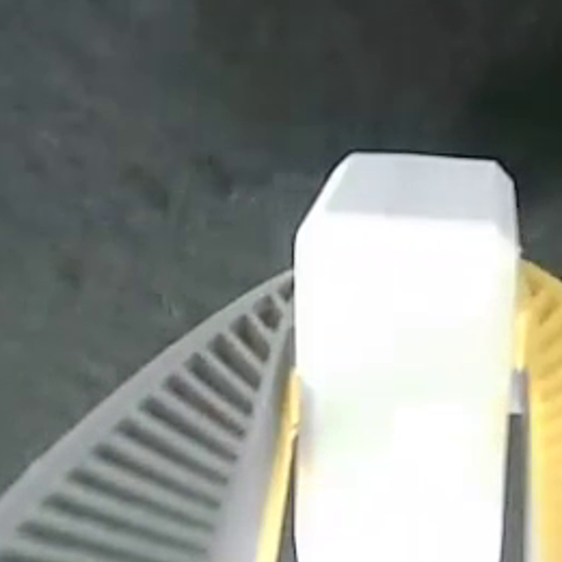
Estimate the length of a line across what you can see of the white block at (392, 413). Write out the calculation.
True size ≈ 2.3 cm
Edge pixels: (301, 413), (509, 413)
Size in pixels = 509 - 301 = 208 px
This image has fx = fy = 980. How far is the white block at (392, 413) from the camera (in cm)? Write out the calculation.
Depth = focal length · true size / size in pixels = 980 · 2.3 / 208 = 10.8 cm
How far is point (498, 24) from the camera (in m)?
0.128
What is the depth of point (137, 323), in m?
0.150
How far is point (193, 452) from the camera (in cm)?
9.3
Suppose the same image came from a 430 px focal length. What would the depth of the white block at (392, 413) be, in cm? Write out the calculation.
Depth = focal length · true size / size in pixels = 430 · 2.3 / 208 = 4.8 cm
